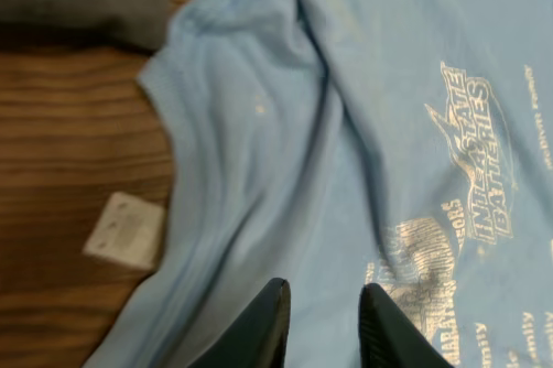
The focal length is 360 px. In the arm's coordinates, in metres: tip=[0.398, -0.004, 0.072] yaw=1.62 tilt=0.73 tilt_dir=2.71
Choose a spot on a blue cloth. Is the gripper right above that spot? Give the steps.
Blue cloth: at (420, 116)
Spot straight below the gripper: (258, 268)
Gap right in the picture ≈ 0.097 m
Gap up in the picture ≈ 0.089 m
Picture right, in the arm's axes = (cos(yaw), sin(yaw)) = (cos(1.62), sin(1.62)) = (-0.049, 0.999)
Picture up, in the arm's axes = (-sin(yaw), cos(yaw)) = (-0.999, -0.049)
Move = gap right × picture right + gap up × picture up = 0.097 × (-0.049, 0.999) + 0.089 × (-0.999, -0.049) = (-0.094, 0.093) m
Goal = tip + move = (0.398, -0.004) + (-0.094, 0.093) = (0.304, 0.089) m
Distance to move = √((-0.094)² + 0.093²) = 0.132 m
Lined up (within 0.02 m)? 0.132 ≥ 0.02, so no
